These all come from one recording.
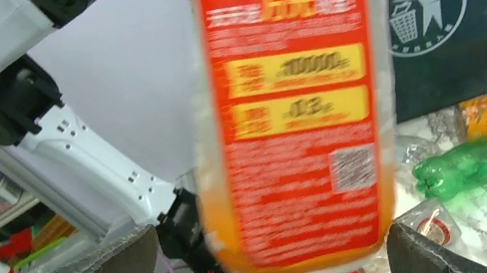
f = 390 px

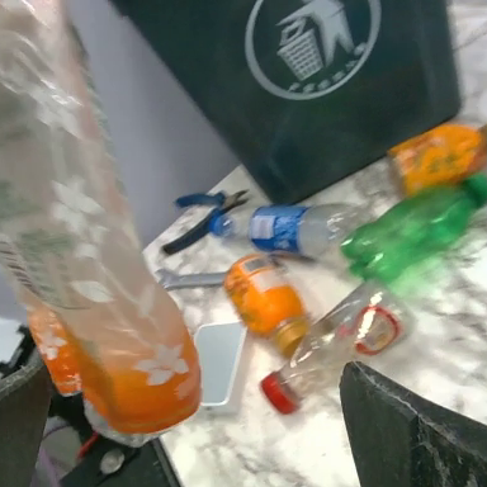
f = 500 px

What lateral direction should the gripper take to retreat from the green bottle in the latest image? left
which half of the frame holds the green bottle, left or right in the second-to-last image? right
